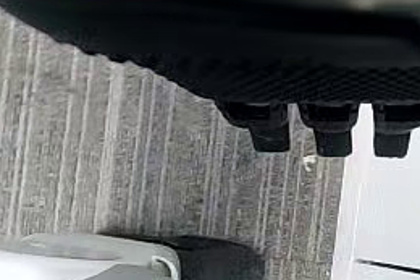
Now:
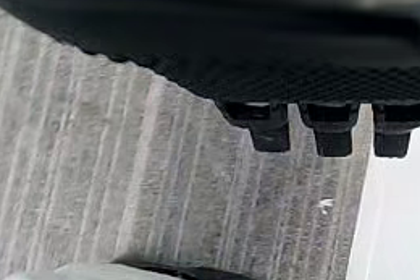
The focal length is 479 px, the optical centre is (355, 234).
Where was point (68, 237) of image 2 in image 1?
[44, 214]
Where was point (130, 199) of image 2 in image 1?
[104, 170]
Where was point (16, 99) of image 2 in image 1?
out of view
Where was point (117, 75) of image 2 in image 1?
hidden
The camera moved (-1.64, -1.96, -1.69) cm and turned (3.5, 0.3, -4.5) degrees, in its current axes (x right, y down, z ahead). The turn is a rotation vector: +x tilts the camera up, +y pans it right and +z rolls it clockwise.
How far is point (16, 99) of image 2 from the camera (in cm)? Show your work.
Same point in image 1: out of view, so can't triangulate
Depth ≈ 53.3 cm
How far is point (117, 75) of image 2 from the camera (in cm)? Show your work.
Same point in image 1: hidden, so can't triangulate
Depth ≈ 55.8 cm
